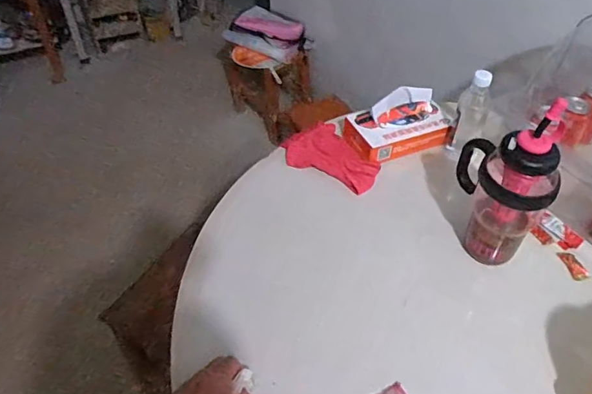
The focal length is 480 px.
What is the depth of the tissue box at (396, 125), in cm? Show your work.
Opposite edges: (356, 150), (439, 106)
True span ≈ 19.0 cm
Span in the image = √((439 - 356)² + (150 - 106)²) = 94 px
Distance = focal length · true span / span in the image = 480 · 19.0 / 94 = 97.0 cm
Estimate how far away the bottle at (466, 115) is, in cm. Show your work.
Opposite edges: (482, 69), (459, 150)
True span ≈ 16.2 cm
Span in the image = √((482 - 459)² + (150 - 69)²) = 84 px
Distance = focal length · true span / span in the image = 480 · 16.2 / 84 = 92.6 cm
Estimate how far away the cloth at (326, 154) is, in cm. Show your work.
Opposite edges: (286, 140), (376, 177)
True span ≈ 18.9 cm
Span in the image = √((376 - 286)² + (177 - 140)²) = 97 px
Distance = focal length · true span / span in the image = 480 · 18.9 / 97 = 93.5 cm
